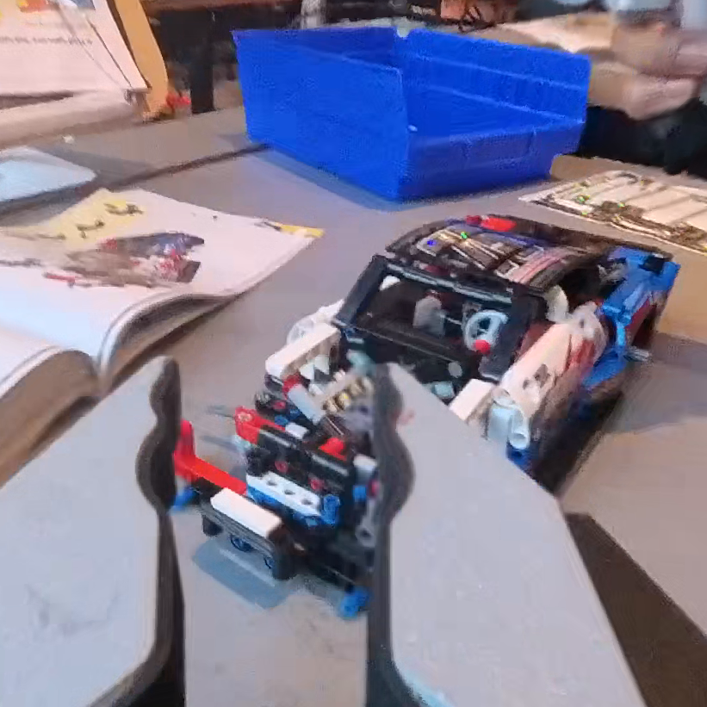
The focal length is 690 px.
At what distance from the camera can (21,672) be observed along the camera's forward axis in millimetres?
65

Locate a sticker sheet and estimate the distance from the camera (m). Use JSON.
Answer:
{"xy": [660, 217], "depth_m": 0.612}

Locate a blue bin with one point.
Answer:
(410, 109)

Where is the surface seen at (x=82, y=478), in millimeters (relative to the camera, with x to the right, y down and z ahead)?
(-39, 18, 94)

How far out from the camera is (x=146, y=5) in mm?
1942

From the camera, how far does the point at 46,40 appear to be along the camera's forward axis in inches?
21.14

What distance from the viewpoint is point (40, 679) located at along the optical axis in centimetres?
6.4

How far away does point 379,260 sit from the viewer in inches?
12.29

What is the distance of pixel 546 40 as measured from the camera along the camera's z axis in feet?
2.69

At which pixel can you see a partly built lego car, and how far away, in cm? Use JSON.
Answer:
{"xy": [463, 350], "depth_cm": 27.6}

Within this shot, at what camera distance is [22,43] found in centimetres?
52.0

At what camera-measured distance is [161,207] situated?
0.57 metres
